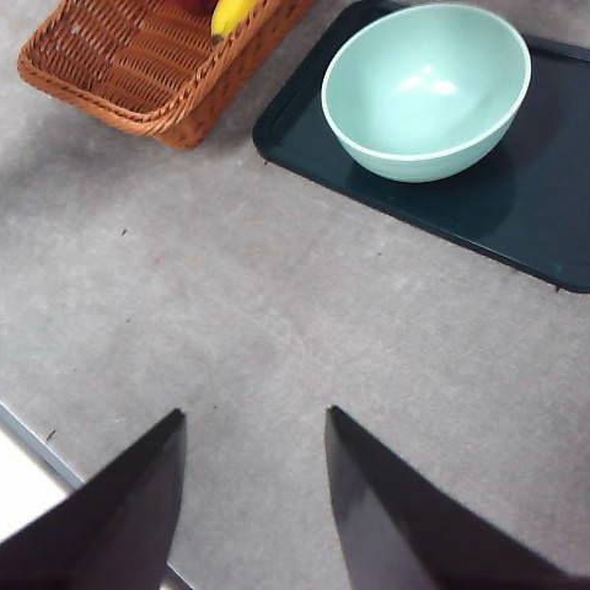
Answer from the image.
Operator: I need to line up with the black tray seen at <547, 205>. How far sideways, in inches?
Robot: 6.9 inches right
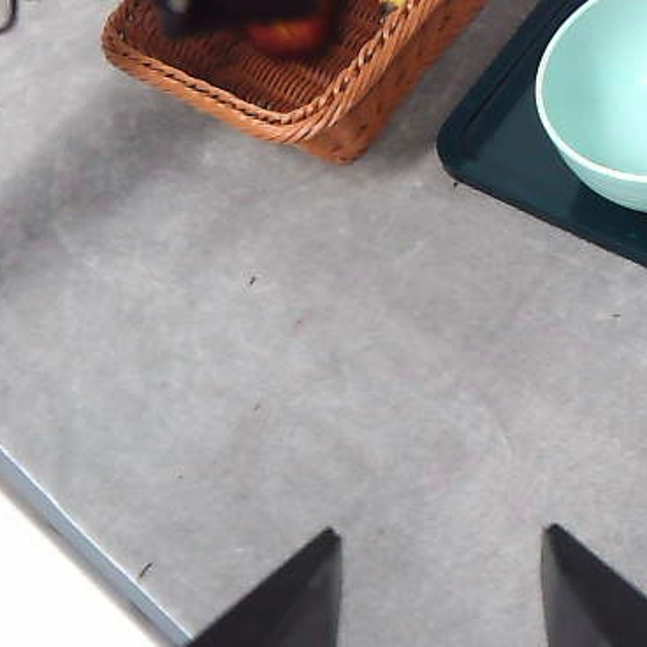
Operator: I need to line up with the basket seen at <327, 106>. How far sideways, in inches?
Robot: 2.1 inches left
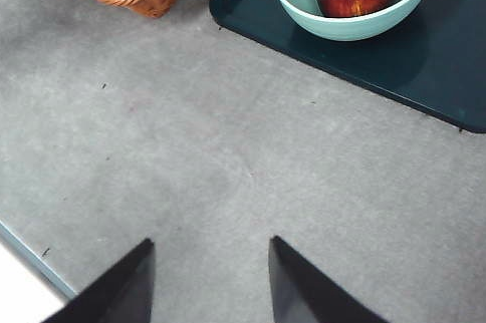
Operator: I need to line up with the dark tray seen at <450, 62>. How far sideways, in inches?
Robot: 6.9 inches right
